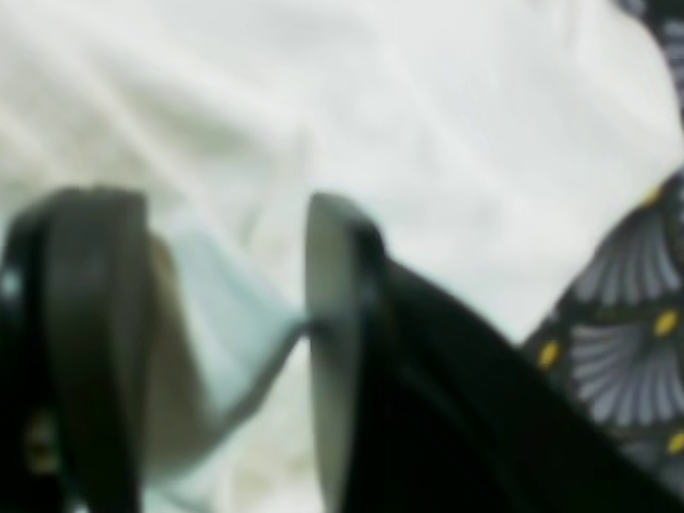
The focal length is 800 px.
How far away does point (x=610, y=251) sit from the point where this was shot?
Point (x=610, y=251) sits about 0.181 metres away.
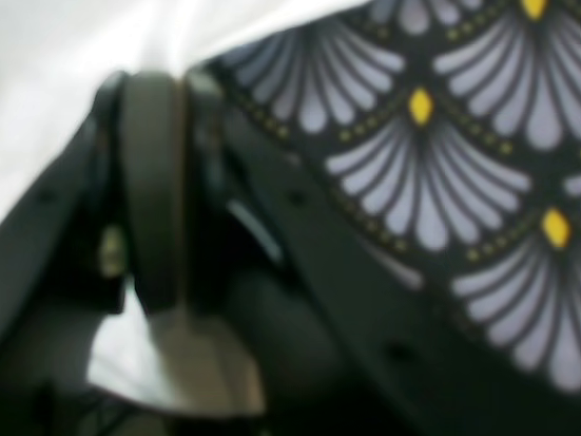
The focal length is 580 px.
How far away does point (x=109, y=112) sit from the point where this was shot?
Point (x=109, y=112) sits about 0.093 metres away.
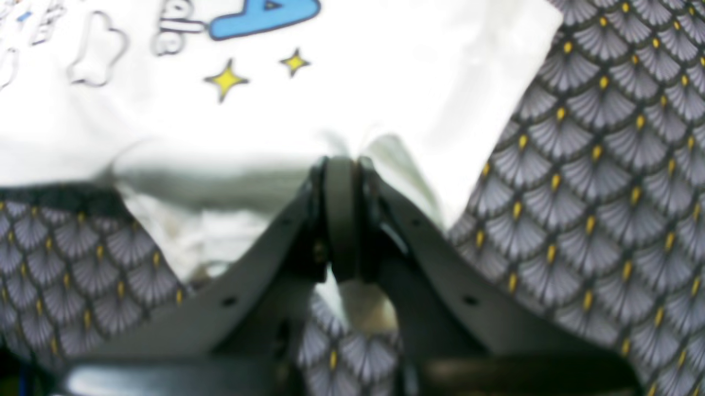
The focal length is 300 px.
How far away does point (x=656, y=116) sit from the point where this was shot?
Point (x=656, y=116) sits about 0.170 metres away.
